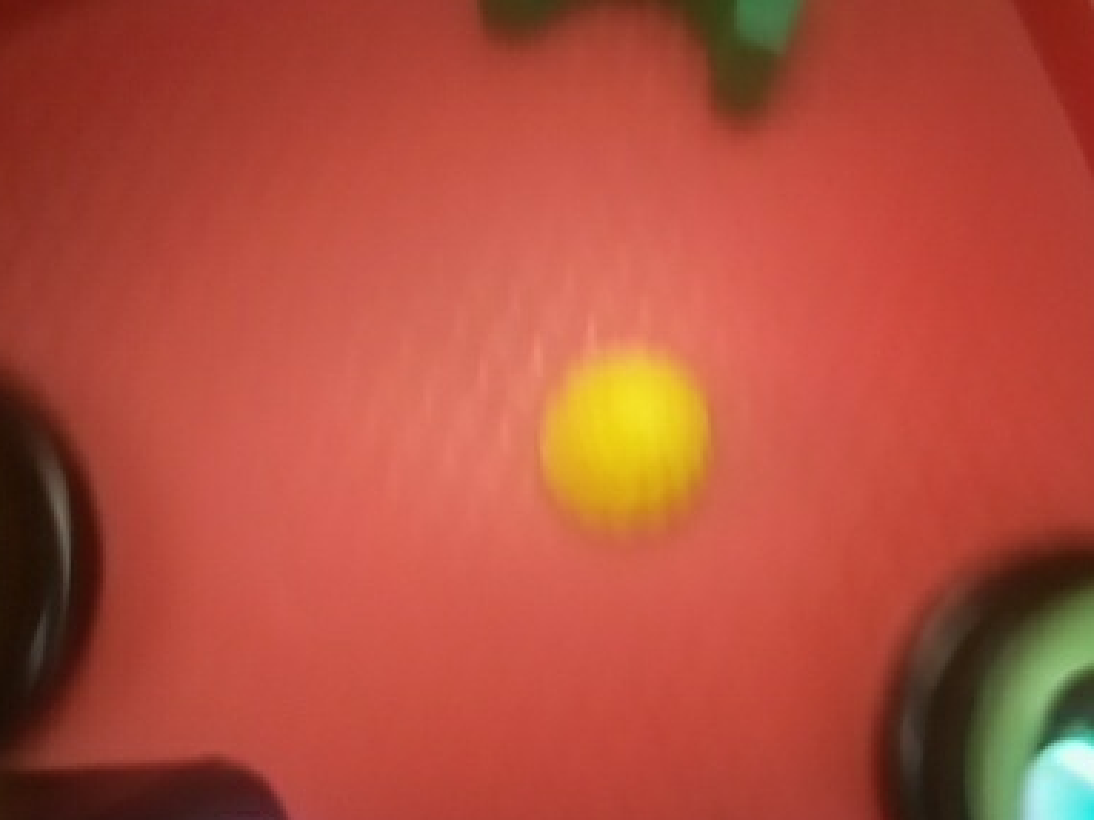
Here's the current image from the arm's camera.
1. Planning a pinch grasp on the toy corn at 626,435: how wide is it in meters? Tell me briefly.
Approximately 0.031 metres.
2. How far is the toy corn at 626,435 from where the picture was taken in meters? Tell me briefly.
Maybe 0.161 metres.
